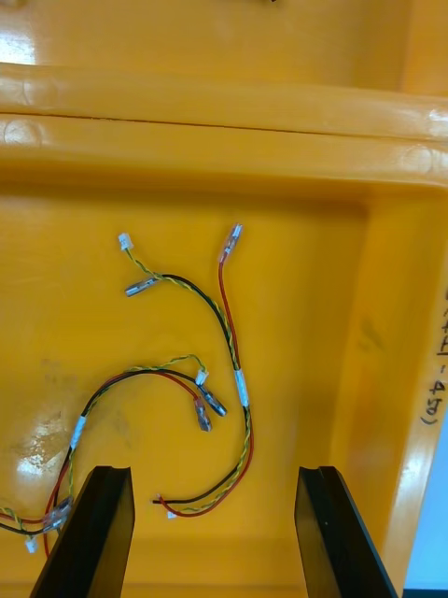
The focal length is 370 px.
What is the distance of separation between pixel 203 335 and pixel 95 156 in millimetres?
117

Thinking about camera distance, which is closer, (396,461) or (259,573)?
(396,461)

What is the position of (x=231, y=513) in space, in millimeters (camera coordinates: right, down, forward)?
(10, 144, 246)

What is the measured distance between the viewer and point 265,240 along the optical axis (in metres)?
0.20

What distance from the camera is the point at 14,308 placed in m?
0.20

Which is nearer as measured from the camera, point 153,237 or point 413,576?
point 153,237

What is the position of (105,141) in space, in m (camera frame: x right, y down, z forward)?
(-0.038, -0.054, 0.126)

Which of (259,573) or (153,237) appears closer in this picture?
(153,237)

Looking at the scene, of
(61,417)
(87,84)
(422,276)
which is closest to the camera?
(87,84)

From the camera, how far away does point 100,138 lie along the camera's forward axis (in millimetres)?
125

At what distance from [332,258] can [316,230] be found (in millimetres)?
19

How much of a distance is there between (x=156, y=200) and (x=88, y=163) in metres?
0.07

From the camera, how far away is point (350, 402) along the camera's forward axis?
216 mm

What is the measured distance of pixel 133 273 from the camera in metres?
0.20

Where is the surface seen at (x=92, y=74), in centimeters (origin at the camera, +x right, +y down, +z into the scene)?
(-4.1, -7.5, 12.2)

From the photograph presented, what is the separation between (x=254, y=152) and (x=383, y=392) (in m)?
0.13

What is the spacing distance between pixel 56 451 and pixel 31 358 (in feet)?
0.21

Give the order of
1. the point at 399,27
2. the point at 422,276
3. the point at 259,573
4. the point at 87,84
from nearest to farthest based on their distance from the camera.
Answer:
the point at 87,84 → the point at 422,276 → the point at 399,27 → the point at 259,573

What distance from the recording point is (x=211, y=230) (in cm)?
19.8

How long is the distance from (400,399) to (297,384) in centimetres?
6.8

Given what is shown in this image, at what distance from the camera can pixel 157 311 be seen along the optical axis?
0.21 meters

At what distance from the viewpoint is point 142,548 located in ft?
0.82

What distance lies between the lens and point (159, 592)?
25.7 cm
